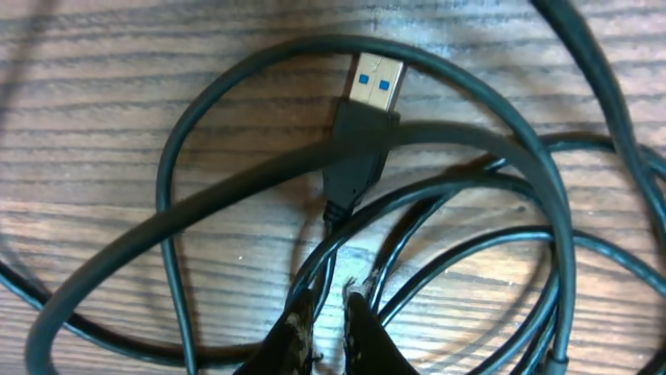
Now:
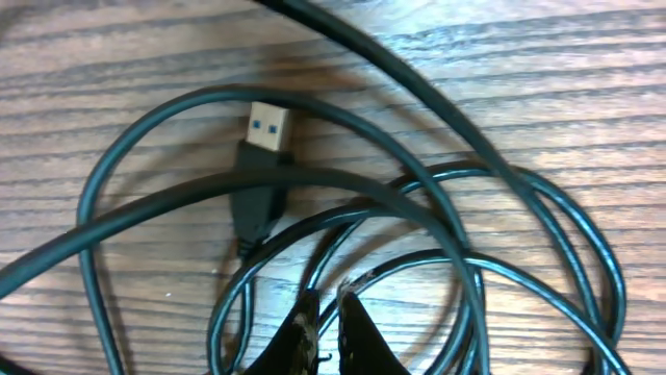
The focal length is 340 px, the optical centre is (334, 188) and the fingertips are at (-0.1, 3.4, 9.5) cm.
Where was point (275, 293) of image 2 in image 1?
[351, 262]
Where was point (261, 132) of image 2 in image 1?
[369, 88]
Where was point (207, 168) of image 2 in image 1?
[298, 126]
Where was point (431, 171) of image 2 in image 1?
[544, 141]
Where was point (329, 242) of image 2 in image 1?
[416, 213]
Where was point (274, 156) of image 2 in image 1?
[383, 116]
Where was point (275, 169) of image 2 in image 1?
[381, 129]
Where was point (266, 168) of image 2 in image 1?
[373, 129]
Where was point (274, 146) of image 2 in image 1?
[384, 104]
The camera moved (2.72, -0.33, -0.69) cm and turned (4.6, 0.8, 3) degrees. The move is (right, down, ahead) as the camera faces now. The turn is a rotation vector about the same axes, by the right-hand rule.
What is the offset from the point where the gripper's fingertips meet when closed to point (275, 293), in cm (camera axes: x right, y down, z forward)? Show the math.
Match in image 1: (351, 262)
Lens distortion: small
Corrected for the turn = (351, 262) rotated by (-4.6, -0.8, -3) degrees = (351, 290)
Parallax in x = 351 - 275 = 76 px
Pixels from centre = 351 - 334 = 17 px
Depth = (focal length * move right - pixels from centre * move ahead) / parallax = (340 * 2.72 - 17 * (-0.69)) / 76 = (924.8 - (-11.73)) / 76 = 936.53 / 76 = 12.3 cm
Right of the camera = (x - centre x) * depth / focal length = (275 - 334) * 12.3 / 340 = -2.1 cm
Down from the camera = (y - centre y) * depth / focal length = (293 - 188) * 12.3 / 340 = 3.8 cm
From the fingertips = (right, down, depth) - fingertips = (-2.1, 3.8, 12.3) - (-0.1, 3.4, 9.5) = (-2.0, 0.4, 2.8) cm
Would closing now pinch that exact spot? no
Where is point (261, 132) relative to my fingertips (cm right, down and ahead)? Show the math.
Match in image 1: (369, 88)
Lens distortion: small
Corrected for the turn = (369, 88) rotated by (-4.6, -0.8, -3) degrees = (359, 116)
Parallax in x = 359 - 261 = 98 px
Pixels from centre = 359 - 334 = 25 px
Depth = (focal length * move right - pixels from centre * move ahead) / parallax = (340 * 2.72 - 25 * (-0.69)) / 98 = (924.8 - (-17.25)) / 98 = 942.05 / 98 = 9.6 cm
Right of the camera = (x - centre x) * depth / focal length = (261 - 334) * 9.6 / 340 = -2.1 cm
Down from the camera = (y - centre y) * depth / focal length = (132 - 188) * 9.6 / 340 = -1.6 cm
From the fingertips = (right, down, depth) - fingertips = (-2.1, -1.6, 9.6) - (-0.1, 3.4, 9.5) = (-2.0, -5.0, 0.1) cm
Would closing now pinch that exact spot? no
